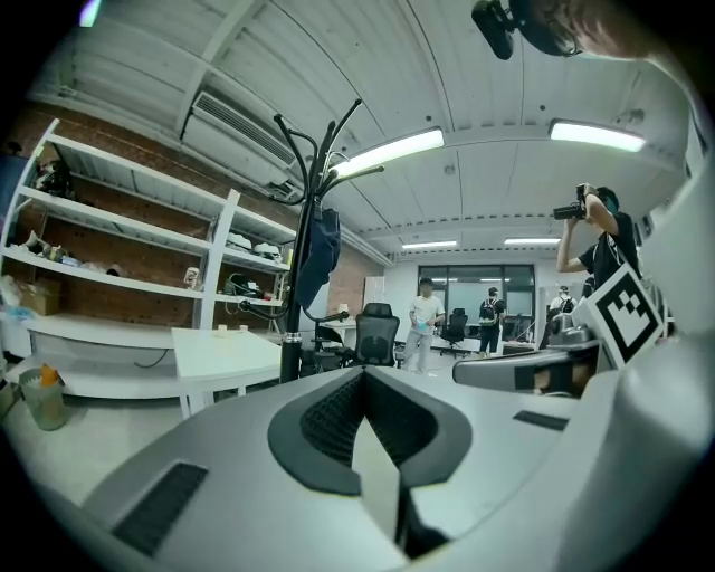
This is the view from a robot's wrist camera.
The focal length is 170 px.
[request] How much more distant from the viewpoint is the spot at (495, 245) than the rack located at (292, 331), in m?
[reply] 3.24 m.
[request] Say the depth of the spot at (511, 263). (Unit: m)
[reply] 3.75 m.
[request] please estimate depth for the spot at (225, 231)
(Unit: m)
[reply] 1.24 m.
